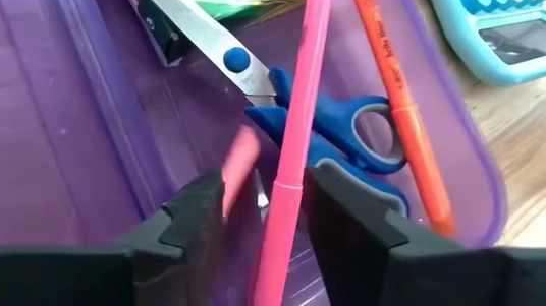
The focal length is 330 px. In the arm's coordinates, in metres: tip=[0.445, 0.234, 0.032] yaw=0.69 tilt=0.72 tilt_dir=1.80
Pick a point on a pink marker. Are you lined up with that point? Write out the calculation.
Pink marker: at (287, 187)
Going straight down, the gripper lands at: (268, 182)
Error right in the picture ≈ -0.003 m
Error up in the picture ≈ -0.004 m
Picture right, in the arm's axes = (cos(yaw), sin(yaw)) = (cos(0.69), sin(0.69)) = (0.771, 0.637)
Picture up, in the arm's axes = (-sin(yaw), cos(yaw)) = (-0.637, 0.771)
Move = error right × picture right + error up × picture up = -0.003 × (0.771, 0.637) + (-0.004) × (-0.637, 0.771) = (0.000, -0.005) m
Target = tip + move = (0.445, 0.234) + (0.000, -0.005) = (0.445, 0.229) m
Distance to move = √(0.000² + (-0.005)²) = 0.005 m
Lined up (within 0.02 m)? 0.005 < 0.02, so yes
